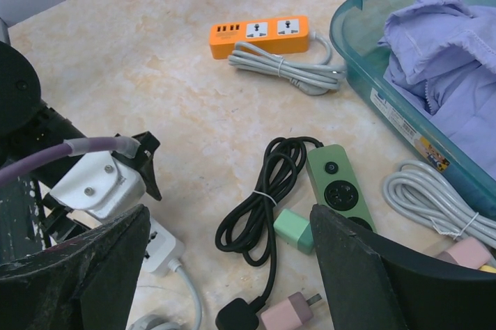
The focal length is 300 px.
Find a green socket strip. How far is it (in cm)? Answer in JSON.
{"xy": [331, 174], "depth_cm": 35.1}
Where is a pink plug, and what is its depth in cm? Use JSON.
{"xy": [288, 315], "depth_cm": 28.1}
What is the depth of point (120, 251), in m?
0.110
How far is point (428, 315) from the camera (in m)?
0.061
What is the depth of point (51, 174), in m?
0.250
